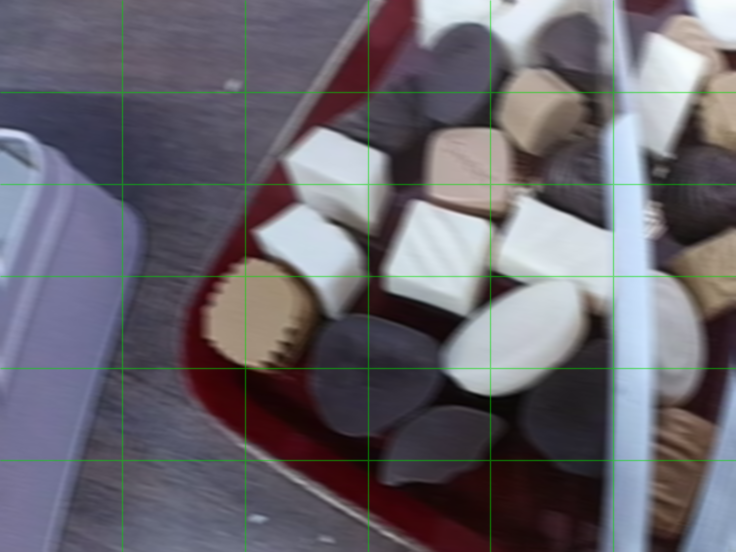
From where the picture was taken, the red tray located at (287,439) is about 16 cm away.
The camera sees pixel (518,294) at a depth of 15 cm.
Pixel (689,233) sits 15 cm from the camera.
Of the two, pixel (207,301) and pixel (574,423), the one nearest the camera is pixel (574,423).
